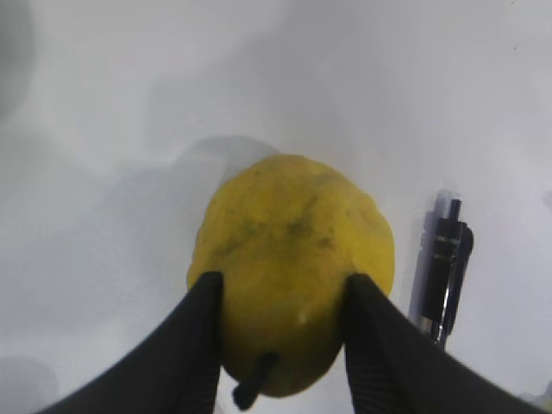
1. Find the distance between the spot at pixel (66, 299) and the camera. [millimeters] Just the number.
170
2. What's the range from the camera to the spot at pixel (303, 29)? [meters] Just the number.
0.179
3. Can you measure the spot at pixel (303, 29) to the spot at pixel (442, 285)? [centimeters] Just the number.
12.2
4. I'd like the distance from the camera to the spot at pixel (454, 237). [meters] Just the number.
0.177
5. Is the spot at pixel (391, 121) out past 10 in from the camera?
No.
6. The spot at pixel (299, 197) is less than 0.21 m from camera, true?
Yes.
